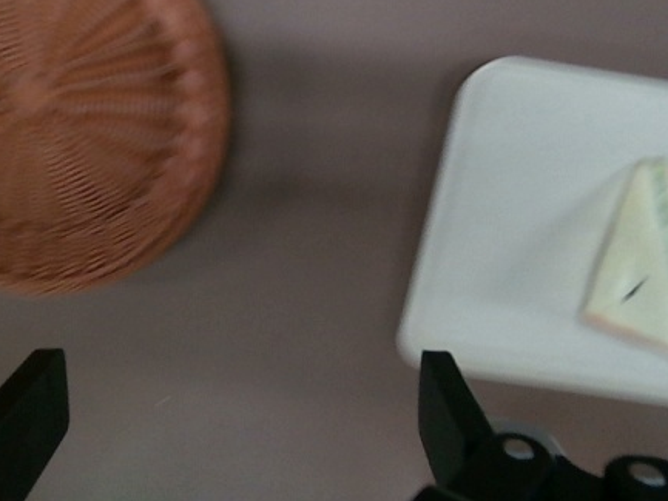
**Question:** In the wrist cam, what up/down offset separates the end effector's pointing axis from the basket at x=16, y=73?
**Answer:** 7.3 centimeters up.

**Question:** Which way is the basket, left or right of the gripper jaws?
**Answer:** Left.

**Question:** Would the basket remain out ahead of the end effector after it moves 40 centimeters forward? Write 1 for yes and 0 for no.
**Answer:** 0

